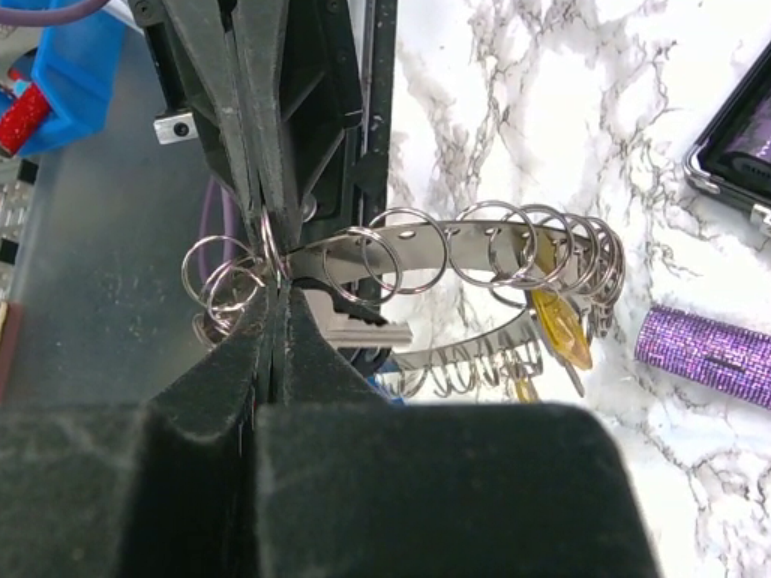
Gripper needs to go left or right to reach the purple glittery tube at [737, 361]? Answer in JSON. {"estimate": "right"}
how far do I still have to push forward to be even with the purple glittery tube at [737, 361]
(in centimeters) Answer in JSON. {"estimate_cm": 6.0}
